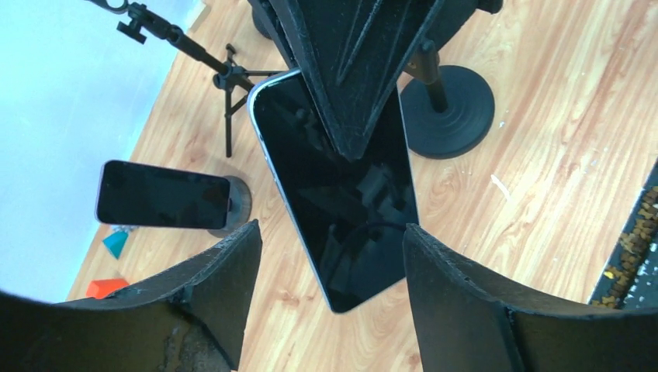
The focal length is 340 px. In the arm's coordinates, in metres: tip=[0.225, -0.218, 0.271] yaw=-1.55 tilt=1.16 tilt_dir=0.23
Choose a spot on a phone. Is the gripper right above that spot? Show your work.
Phone: pixel (348, 198)
Where the gripper would land: (361, 235)
Error right in the picture ≈ -0.001 m
Error up in the picture ≈ 0.018 m
Picture right, in the arm's axes = (cos(yaw), sin(yaw)) = (cos(-1.55), sin(-1.55)) = (0.021, -1.000)
Picture up, in the arm's axes = (-sin(yaw), cos(yaw)) = (1.000, 0.021)
Move = error right · picture right + error up · picture up = -0.001 · (0.021, -1.000) + 0.018 · (1.000, 0.021) = (0.018, 0.001) m
Target = tip + move = (0.225, -0.218) + (0.018, 0.001) = (0.243, -0.217) m
Length of the move = √(0.018² + 0.001²) = 0.018 m
Lined up (within 0.02 m)? 0.018 < 0.02, so yes
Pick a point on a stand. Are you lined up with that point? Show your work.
Stand: pixel (437, 142)
Where the gripper would land: (361, 235)
Error right in the picture ≈ 0.016 m
Error up in the picture ≈ 0.121 m
Picture right, in the arm's axes = (cos(yaw), sin(yaw)) = (cos(-1.55), sin(-1.55)) = (0.021, -1.000)
Picture up, in the arm's axes = (-sin(yaw), cos(yaw)) = (1.000, 0.021)
Move = error right · picture right + error up · picture up = 0.016 · (0.021, -1.000) + 0.121 · (1.000, 0.021) = (0.121, -0.013) m
Target = tip + move = (0.225, -0.218) + (0.121, -0.013) = (0.346, -0.231) m
Length of the move = √(0.121² + (-0.013)²) = 0.122 m
Lined up (within 0.02 m)? 0.122 ≥ 0.02, so no
